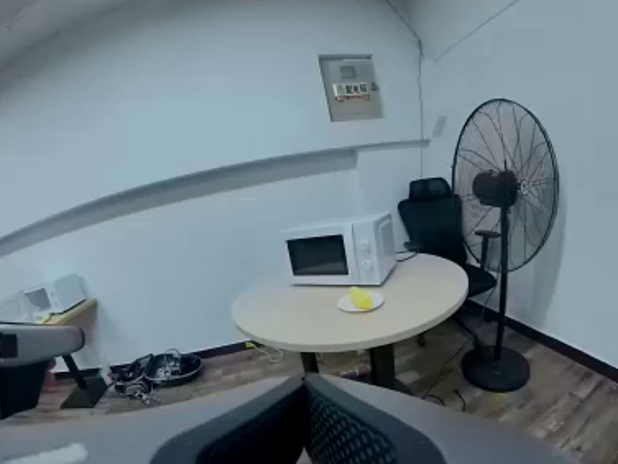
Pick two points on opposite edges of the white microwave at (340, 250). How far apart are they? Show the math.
Real span ≈ 24.8 cm
Edge pixels: (336, 221), (345, 283)
Span in pixels = √((345 - 336)² + (283 - 221)²) = 63 px
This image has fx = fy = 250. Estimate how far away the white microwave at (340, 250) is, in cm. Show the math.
Distance = focal length · real span / span in pixels = 250 · 24.8 / 63 = 98.4 cm
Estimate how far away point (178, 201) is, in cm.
178.7
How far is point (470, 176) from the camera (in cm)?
106.4
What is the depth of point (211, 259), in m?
1.896
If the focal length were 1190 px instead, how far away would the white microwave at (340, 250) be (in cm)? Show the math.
Distance = focal length · real span / span in pixels = 1190 · 24.8 / 63 = 468.4 cm
